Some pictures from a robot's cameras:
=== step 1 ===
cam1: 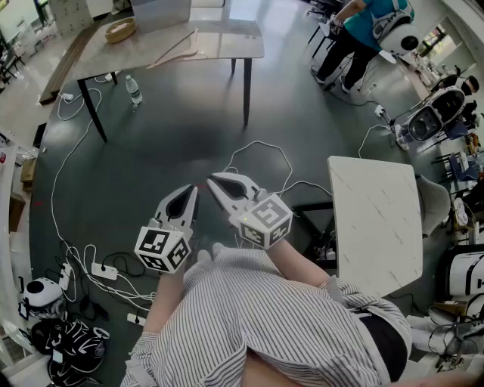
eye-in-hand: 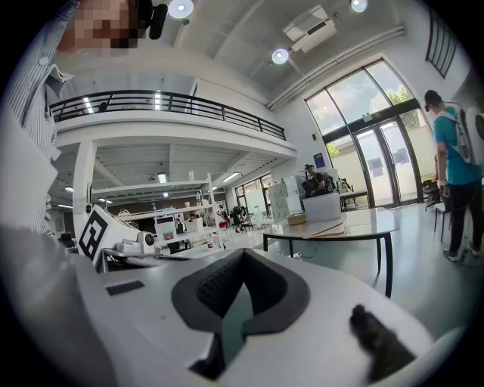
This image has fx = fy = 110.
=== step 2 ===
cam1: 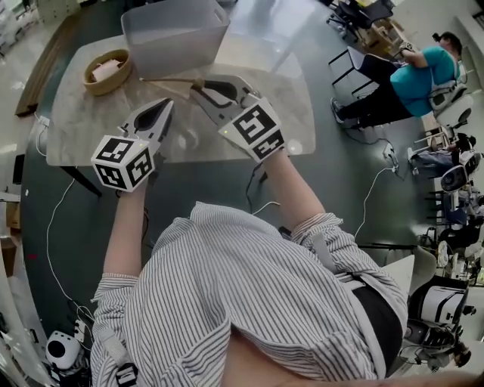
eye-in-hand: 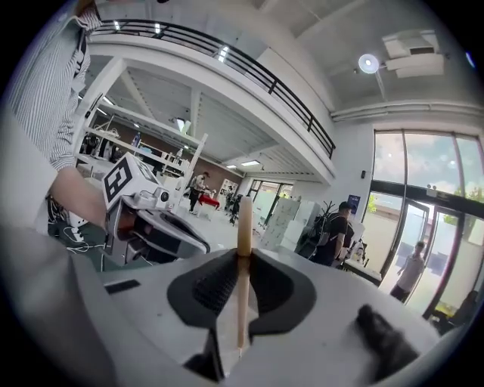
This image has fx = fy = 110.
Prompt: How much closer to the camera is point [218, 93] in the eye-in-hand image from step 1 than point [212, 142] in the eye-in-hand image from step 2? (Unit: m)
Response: 1.37

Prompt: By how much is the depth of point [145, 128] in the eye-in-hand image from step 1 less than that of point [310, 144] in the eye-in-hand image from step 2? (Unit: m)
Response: 0.73

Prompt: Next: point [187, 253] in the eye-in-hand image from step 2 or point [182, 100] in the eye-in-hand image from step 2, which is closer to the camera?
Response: point [187, 253] in the eye-in-hand image from step 2

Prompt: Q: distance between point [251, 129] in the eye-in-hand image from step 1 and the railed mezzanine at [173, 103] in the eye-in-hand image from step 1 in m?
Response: 1.99

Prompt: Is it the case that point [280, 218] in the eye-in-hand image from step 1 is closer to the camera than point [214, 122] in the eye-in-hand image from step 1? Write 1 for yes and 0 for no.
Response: 0

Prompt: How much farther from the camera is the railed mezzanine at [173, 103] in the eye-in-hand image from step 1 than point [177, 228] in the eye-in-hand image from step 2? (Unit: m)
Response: 1.85

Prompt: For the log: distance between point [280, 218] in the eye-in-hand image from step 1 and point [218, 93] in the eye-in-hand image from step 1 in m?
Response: 4.91

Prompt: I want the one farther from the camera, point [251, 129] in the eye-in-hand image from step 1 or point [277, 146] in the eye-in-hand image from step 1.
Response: point [277, 146] in the eye-in-hand image from step 1

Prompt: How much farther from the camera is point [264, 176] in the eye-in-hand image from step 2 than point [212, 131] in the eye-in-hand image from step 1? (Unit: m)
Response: 3.14

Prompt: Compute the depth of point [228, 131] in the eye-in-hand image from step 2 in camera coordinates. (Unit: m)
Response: 3.02

